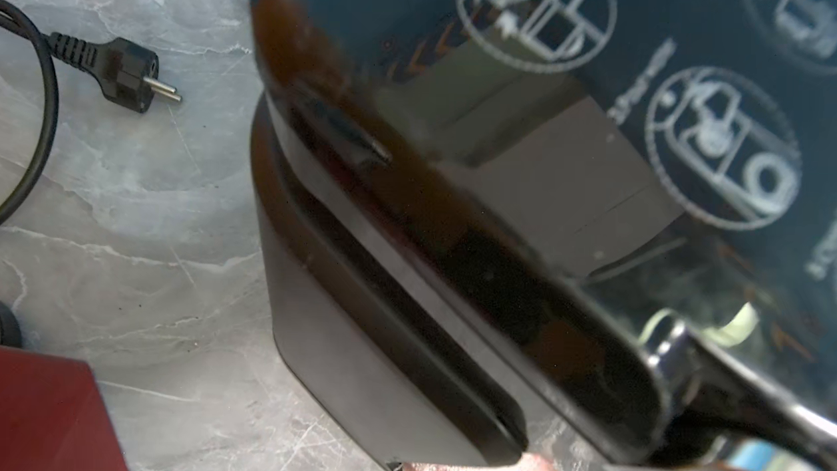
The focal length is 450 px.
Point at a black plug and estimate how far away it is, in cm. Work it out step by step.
Position in the image: (119, 62)
Edges: (104, 94), (128, 40)
Apparent span = √((128 - 104)² + (94 - 40)²) = 59 px
Actual span ≈ 3.4 cm
Distance from the camera = focal length · actual span / apparent span = 450 · 3.4 / 59 = 25.9 cm
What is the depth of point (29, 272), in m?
0.260
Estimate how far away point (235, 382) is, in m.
0.266
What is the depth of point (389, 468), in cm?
25.2
